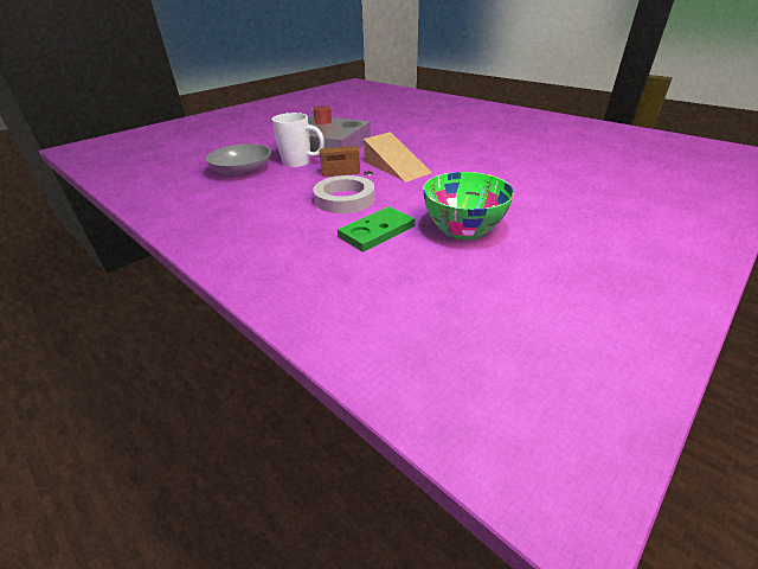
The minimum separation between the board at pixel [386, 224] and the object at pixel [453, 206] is 0.03 m.
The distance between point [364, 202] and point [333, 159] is 0.18 m.
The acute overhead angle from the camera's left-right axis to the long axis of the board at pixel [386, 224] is 42 degrees.
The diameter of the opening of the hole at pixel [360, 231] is 0.03 m.
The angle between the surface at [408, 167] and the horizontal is 20 degrees.
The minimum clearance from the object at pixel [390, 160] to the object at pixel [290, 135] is 0.09 m.
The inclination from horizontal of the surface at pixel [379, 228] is 5 degrees.
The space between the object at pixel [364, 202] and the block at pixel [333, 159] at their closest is 0.06 m.
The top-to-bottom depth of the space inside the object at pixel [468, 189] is 0.06 m.
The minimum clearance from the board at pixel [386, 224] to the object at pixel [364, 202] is 0.04 m.
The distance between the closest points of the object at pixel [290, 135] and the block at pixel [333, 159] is 0.03 m.
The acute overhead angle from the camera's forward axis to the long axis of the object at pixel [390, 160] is 35 degrees.
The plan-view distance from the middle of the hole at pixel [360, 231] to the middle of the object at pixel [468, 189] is 0.17 m.
